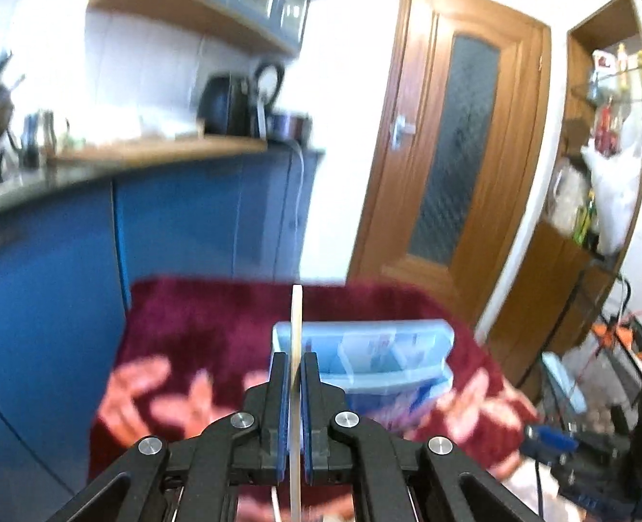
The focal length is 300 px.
Taking depth into account, what's the distance between the spot at <160, 273> and the spot at <149, 353>? 0.378 metres
From the camera's viewpoint, is the spot at <149, 353> closer in than the spot at <333, 86>? (Y/N) Y
Depth of the spot at <424, 272> from the viewer? 1.598 metres
Based on this photo, what's the distance between the spot at <374, 424> and the spot at <333, 86>? 1.649 metres
Given 0.6 metres, is the spot at <281, 39> nearer the camera than that? (Y/N) N
The spot at <160, 273> vs the spot at <228, 64>, which is nearer the lens? the spot at <160, 273>
Range to the spot at <374, 424>? 0.072 metres
I want to know how far the spot at <424, 272> is from the spot at <228, 64>. 1.546 metres
